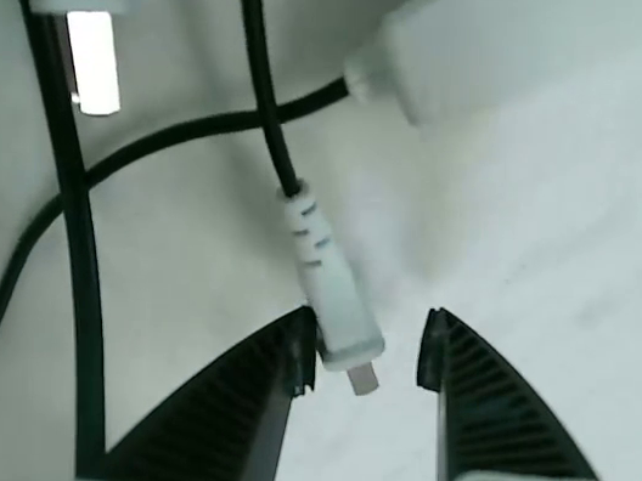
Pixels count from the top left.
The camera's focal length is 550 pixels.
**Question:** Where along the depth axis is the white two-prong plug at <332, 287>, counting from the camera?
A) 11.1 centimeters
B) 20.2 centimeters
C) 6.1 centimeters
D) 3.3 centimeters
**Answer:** A)

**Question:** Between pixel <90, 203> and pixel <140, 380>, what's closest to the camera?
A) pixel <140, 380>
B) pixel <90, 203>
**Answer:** B)

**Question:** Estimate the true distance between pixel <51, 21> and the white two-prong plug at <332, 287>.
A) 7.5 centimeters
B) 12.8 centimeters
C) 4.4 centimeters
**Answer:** A)

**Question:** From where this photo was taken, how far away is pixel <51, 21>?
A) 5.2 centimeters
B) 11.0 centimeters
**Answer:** B)

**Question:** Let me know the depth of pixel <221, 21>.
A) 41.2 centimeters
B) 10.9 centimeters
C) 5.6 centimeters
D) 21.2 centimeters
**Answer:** B)

